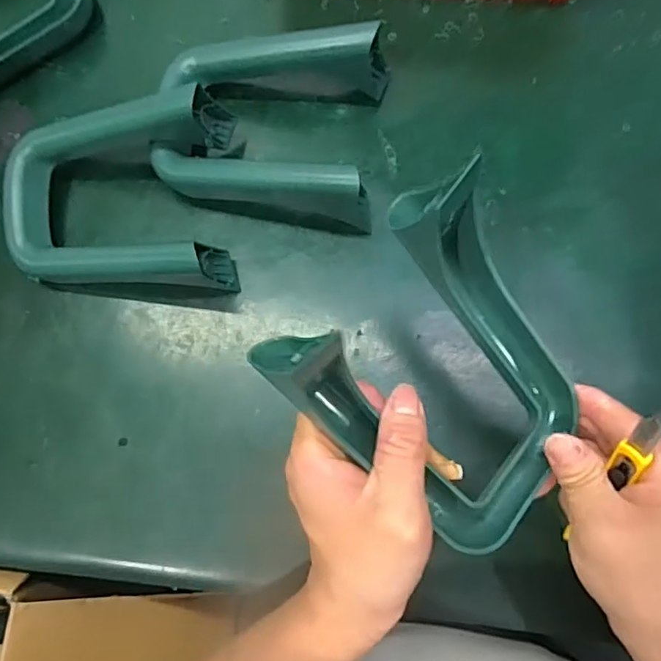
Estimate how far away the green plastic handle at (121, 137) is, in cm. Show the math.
Edges: (9, 253), (229, 253)
True size ~ 15.4 cm
Size in pixels = 229 - 9 = 220 px
Focal length ~ 580 px
Distance = focal length * true size / size in pixels = 580 * 15.4 / 220 = 40.6 cm
